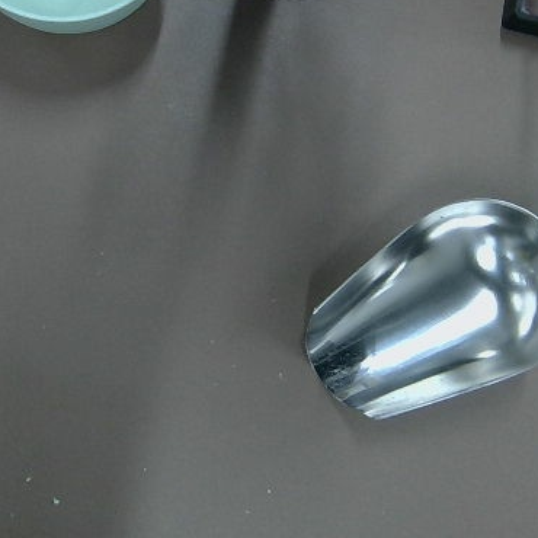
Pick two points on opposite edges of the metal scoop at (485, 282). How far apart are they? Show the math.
True size ≈ 9.6 cm
Opposite edges: (458, 203), (517, 372)
Apparent size = √((517 - 458)² + (372 - 203)²) = 179 px
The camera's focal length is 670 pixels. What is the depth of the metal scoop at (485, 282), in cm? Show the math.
Distance = focal length · true size / apparent size = 670 · 9.6 / 179 = 35.9 cm
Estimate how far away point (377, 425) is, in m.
0.385
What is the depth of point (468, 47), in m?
0.441
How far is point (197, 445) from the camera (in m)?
0.379
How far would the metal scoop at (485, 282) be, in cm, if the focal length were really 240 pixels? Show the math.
Distance = focal length · true size / apparent size = 240 · 9.6 / 179 = 12.9 cm
